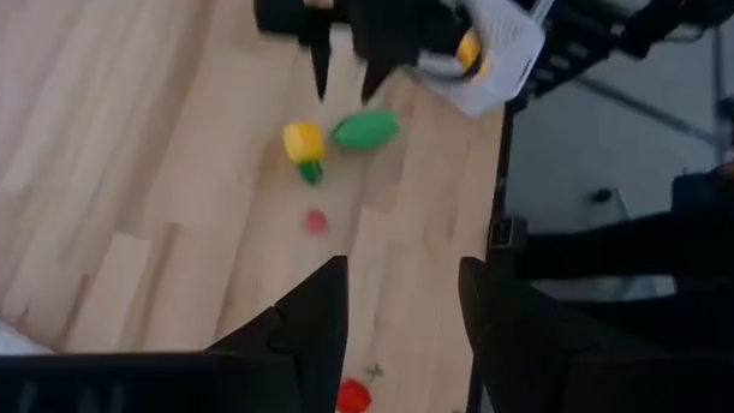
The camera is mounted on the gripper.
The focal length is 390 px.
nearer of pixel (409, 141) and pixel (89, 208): pixel (89, 208)
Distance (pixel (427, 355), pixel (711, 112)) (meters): 2.42
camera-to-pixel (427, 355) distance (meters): 0.51
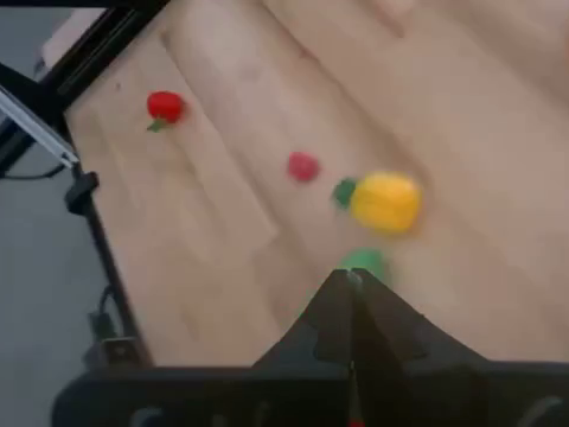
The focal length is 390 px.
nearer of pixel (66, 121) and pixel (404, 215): pixel (404, 215)
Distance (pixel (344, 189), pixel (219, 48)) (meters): 0.28
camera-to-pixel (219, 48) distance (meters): 0.49
